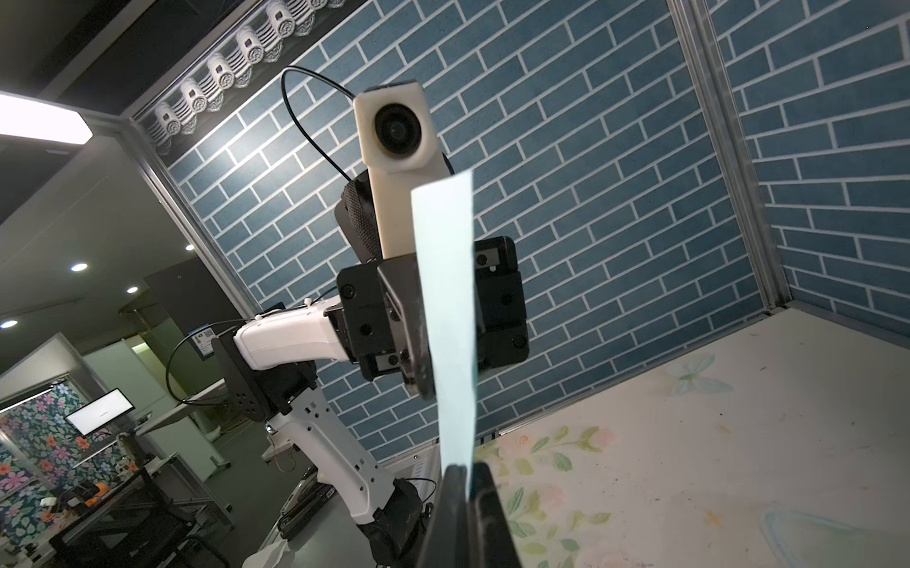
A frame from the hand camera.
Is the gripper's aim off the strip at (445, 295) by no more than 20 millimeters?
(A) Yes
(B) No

B

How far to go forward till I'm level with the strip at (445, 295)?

0.8 centimeters

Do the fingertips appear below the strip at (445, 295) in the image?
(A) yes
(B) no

A

